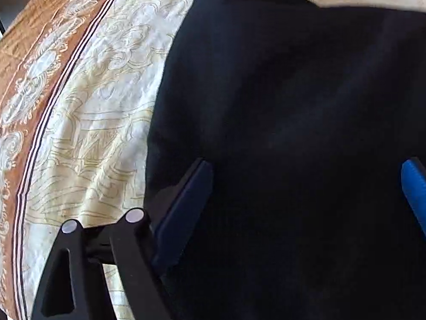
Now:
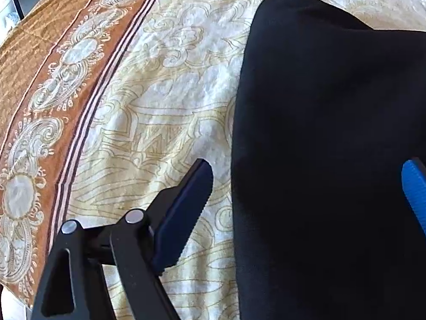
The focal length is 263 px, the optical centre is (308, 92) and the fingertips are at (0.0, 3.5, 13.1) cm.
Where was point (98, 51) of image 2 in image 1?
[56, 62]
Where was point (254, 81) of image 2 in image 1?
[174, 75]
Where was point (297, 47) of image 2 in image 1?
[225, 28]
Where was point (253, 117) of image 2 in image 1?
[168, 115]
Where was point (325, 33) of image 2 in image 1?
[256, 12]
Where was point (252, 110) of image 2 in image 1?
[168, 108]
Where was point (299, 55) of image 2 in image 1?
[225, 38]
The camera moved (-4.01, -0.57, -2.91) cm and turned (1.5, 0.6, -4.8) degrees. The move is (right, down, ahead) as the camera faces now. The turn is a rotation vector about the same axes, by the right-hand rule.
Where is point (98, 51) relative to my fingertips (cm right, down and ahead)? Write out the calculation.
Match in image 1: (56, 62)
Lens distortion: too large to triangulate
Depth by eye ≈ 18.8 cm
Right of the camera ≈ -20.0 cm
Down from the camera ≈ -3.9 cm
Offset = (right, down, depth) - fingertips = (-20.0, -3.9, 18.8) - (0.0, 3.5, 13.1) = (-20.0, -7.4, 5.7) cm
If I closed now, would that point be between the fingertips? no
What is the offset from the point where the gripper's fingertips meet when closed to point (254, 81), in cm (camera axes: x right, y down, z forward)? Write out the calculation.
Match in image 1: (174, 75)
Lens distortion: too large to triangulate
Depth by eye ≈ 15.7 cm
Right of the camera = (x - centre x) · depth / focal length = (254 - 308) · 15.7 / 263 = -3.2 cm
Down from the camera = (y - centre y) · depth / focal length = (81 - 92) · 15.7 / 263 = -0.7 cm
Offset = (right, down, depth) - fingertips = (-3.2, -0.7, 15.7) - (0.0, 3.5, 13.1) = (-3.2, -4.2, 2.6) cm
If I closed now, would that point be between the fingertips? no
